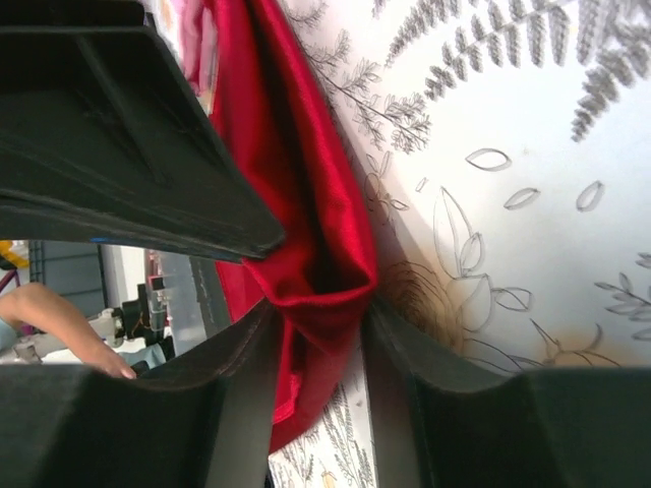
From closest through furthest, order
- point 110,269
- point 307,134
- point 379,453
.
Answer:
point 379,453, point 307,134, point 110,269

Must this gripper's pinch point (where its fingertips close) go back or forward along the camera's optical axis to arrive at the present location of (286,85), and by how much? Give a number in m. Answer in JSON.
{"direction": "forward", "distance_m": 0.019}

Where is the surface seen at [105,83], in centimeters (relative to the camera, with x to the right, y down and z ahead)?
(-6.0, -4.5, 10.8)

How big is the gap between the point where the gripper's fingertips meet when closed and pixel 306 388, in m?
0.052

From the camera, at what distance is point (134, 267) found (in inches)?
89.50

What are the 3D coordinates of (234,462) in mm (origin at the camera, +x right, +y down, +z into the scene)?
(-17, 40, 74)

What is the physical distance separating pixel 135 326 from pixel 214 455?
116.3 cm

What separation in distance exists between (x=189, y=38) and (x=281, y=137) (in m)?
0.172

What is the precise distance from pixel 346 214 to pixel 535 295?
6.5cm

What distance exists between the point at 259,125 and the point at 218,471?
0.140 m

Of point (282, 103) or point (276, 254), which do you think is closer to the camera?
point (276, 254)

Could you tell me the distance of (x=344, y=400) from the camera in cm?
18.1

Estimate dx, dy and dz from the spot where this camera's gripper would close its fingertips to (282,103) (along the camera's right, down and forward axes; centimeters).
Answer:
(-1.8, -8.3, 2.5)

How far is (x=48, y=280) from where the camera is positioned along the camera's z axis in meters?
2.130

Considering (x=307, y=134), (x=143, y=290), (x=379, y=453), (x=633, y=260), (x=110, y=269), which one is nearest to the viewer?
(x=633, y=260)

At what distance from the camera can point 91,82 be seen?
0.369 ft

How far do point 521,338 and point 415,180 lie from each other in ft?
0.175

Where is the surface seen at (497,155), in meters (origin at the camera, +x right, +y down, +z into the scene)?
(0.041, -0.022, 0.096)

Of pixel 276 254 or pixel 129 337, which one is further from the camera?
pixel 129 337

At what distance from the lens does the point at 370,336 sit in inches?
4.82

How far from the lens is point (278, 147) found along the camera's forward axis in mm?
174

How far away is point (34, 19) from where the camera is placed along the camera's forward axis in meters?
0.103

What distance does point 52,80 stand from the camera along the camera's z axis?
0.365 ft

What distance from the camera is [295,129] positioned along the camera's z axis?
0.165 meters

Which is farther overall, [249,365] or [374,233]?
[374,233]

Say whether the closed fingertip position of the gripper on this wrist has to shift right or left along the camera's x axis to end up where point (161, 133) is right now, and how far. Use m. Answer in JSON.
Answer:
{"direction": "left", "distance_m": 0.049}

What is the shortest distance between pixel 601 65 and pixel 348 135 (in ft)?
0.292
